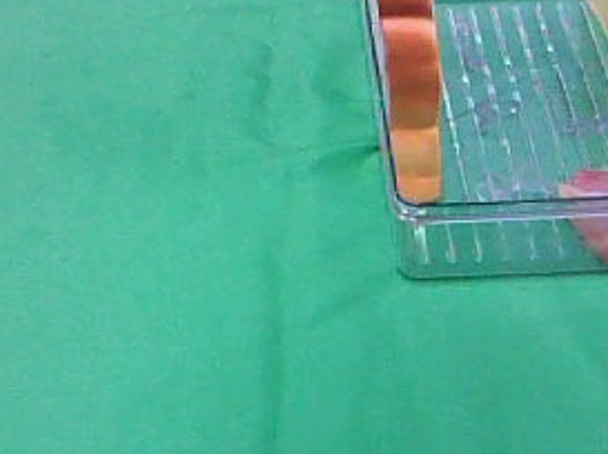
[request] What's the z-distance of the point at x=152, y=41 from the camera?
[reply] The distance between the lens and the point at x=152, y=41 is 540 mm.
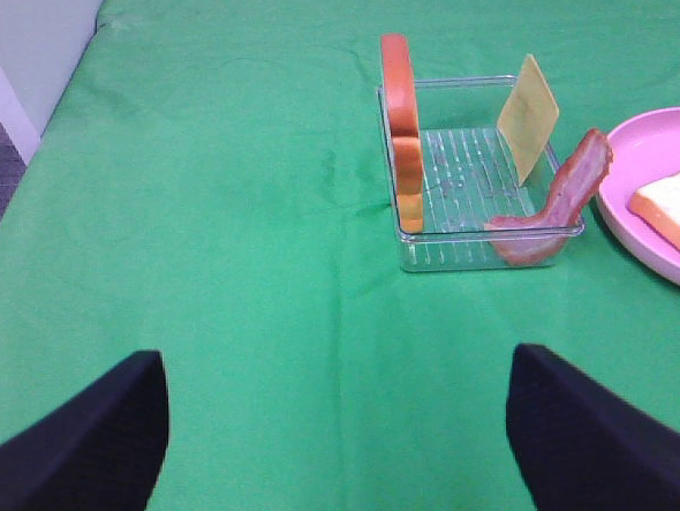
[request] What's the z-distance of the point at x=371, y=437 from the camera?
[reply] The distance between the lens and the point at x=371, y=437 is 366 mm.
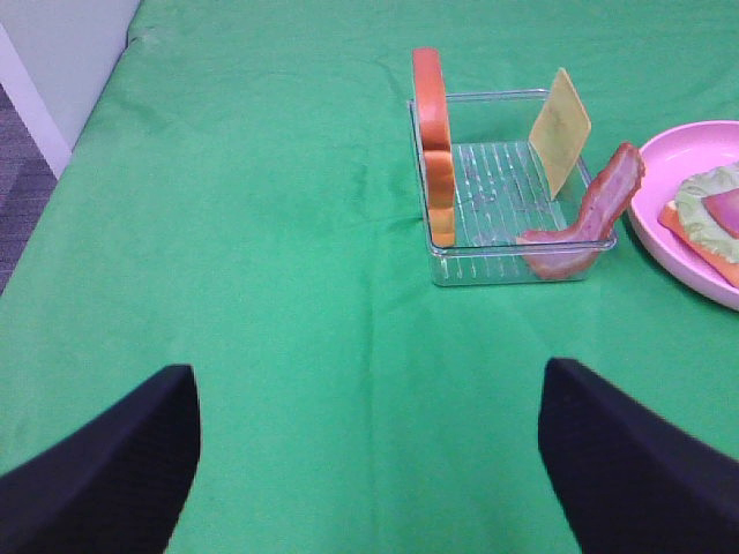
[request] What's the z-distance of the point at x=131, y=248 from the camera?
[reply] The distance between the lens and the point at x=131, y=248 is 477 mm.
